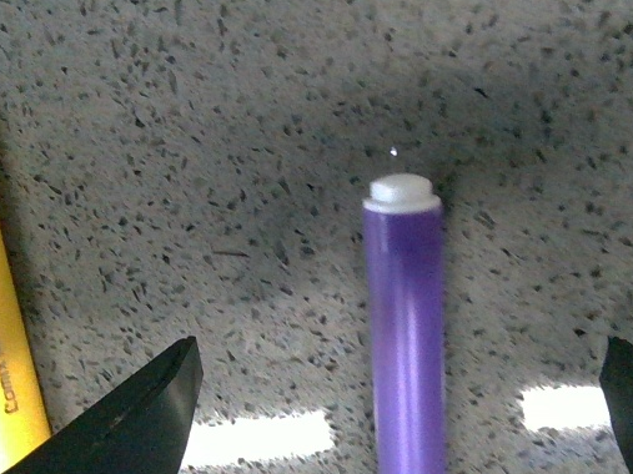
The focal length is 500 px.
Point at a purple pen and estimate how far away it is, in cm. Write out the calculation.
Location: (403, 207)
Edges: (374, 360), (442, 359)
Size in the image = √((442 − 374)² + (360 − 359)²) = 68 px
Physical size ≈ 1.4 cm
Distance = focal length × physical size ÷ size in the image = 500 × 1.4 ÷ 68 = 10.3 cm
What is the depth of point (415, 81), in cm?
10.1
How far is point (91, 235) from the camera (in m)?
0.118
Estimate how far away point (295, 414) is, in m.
0.122
